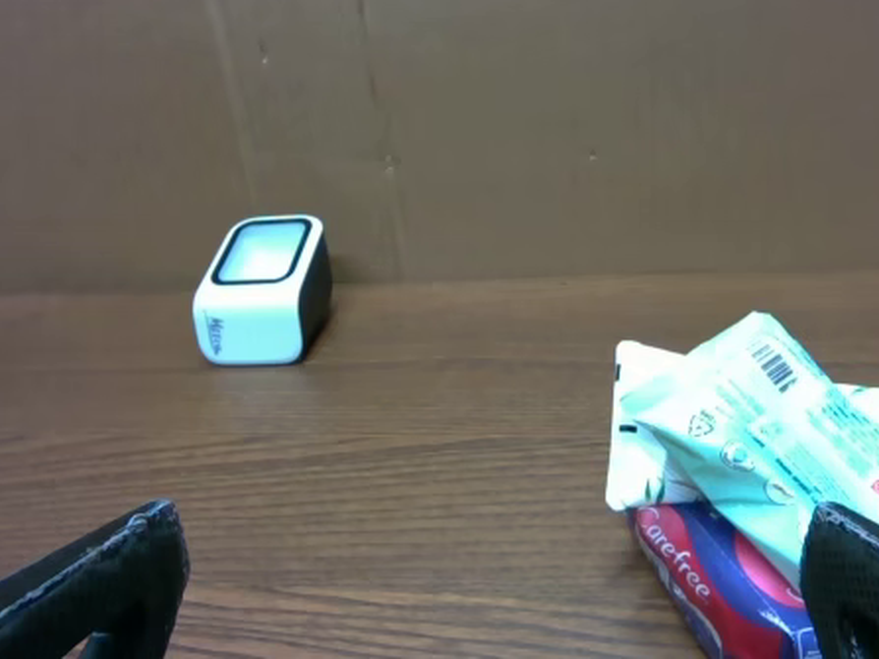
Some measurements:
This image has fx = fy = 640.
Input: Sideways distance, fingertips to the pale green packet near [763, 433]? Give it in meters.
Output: Something like 0.104 meters to the right.
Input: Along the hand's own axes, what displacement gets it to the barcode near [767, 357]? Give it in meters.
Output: Move the gripper 0.114 meters to the right, 0.059 meters down and 0.159 meters forward.
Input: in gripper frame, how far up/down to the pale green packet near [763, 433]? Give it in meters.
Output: It's 0.076 meters down in the gripper's frame.
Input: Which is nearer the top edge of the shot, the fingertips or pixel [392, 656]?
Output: The fingertips are closer to the top edge than pixel [392, 656].
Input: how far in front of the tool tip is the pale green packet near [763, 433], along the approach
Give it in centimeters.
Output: 12.9 centimeters.
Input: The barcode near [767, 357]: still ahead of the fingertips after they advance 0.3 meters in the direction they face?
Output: no
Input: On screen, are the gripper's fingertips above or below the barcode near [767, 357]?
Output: The gripper's fingertips appear below the barcode near [767, 357] in the photo.
